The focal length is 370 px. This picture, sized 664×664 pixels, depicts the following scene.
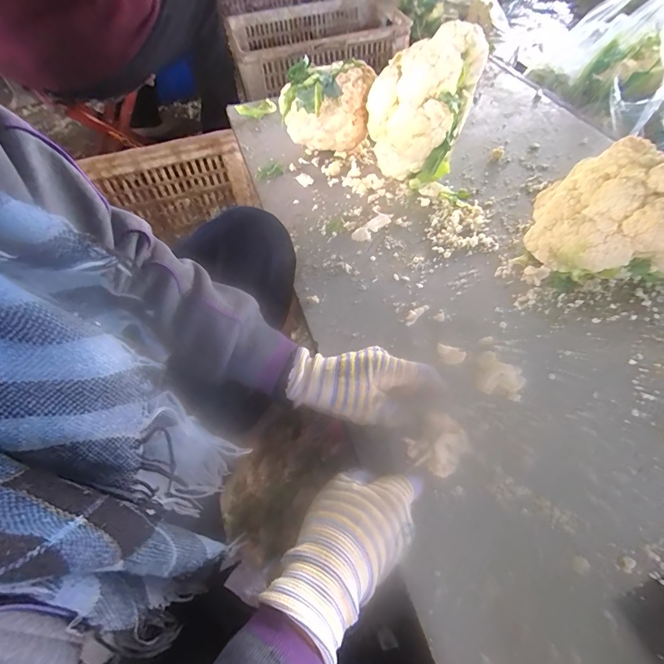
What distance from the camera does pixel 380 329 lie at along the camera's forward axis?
0.421 m

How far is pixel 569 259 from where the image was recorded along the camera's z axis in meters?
0.391

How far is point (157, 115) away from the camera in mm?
1309

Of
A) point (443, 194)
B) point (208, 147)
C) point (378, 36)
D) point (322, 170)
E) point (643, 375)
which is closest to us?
point (643, 375)

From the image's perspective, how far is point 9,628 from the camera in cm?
13.6

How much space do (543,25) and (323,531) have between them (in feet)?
7.298

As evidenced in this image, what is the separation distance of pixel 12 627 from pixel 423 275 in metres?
0.443

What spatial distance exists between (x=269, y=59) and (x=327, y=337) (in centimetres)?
101.3

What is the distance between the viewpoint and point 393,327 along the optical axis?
422 millimetres

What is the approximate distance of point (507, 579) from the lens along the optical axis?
279 mm

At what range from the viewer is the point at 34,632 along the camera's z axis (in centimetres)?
14.3

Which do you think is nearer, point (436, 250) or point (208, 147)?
point (436, 250)

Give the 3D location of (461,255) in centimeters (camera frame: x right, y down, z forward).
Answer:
(16.7, -9.9, 48.2)

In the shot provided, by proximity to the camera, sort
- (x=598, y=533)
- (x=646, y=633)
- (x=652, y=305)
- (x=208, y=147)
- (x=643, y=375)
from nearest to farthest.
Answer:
(x=646, y=633) < (x=598, y=533) < (x=643, y=375) < (x=652, y=305) < (x=208, y=147)

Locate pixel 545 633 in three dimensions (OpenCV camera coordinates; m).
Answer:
(0.149, 0.210, 0.260)

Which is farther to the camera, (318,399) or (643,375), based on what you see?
(643,375)

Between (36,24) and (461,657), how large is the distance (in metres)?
1.098

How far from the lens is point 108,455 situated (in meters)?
0.165

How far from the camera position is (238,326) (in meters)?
0.309

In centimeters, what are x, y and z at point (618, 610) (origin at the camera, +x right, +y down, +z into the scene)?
(20.5, 19.9, 26.5)

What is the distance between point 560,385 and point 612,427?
53mm

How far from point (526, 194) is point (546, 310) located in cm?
22.1

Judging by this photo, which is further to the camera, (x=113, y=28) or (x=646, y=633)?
(x=113, y=28)
